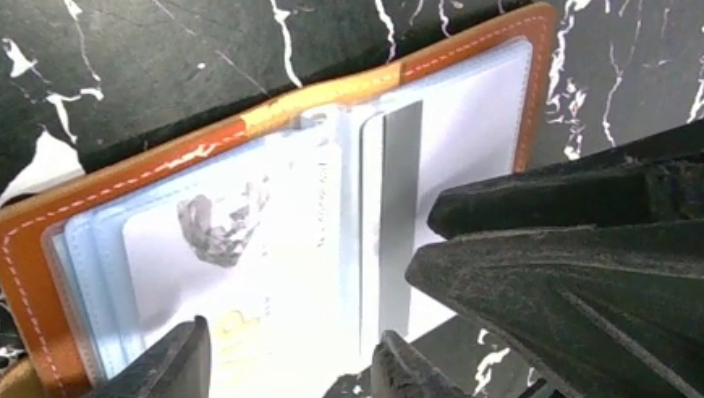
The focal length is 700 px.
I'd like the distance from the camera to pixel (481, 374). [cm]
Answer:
30 centimetres
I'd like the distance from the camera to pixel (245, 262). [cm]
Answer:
16 centimetres
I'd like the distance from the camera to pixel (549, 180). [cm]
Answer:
18 centimetres
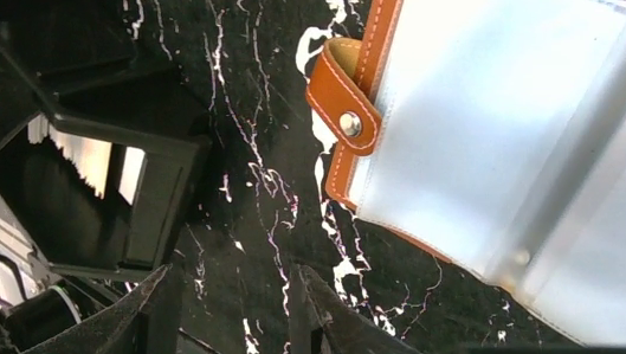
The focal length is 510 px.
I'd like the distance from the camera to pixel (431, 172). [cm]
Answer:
18 centimetres
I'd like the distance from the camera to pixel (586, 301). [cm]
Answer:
17 centimetres
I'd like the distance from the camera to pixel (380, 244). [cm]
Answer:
22 centimetres
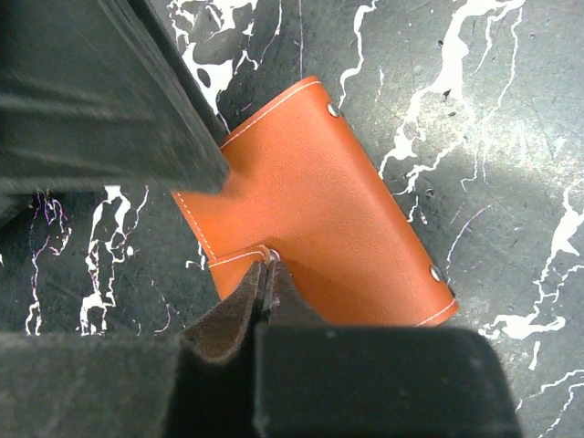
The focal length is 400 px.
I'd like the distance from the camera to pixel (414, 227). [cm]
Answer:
16 centimetres
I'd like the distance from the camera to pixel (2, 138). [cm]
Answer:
10 centimetres
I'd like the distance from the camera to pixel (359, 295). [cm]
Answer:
15 centimetres
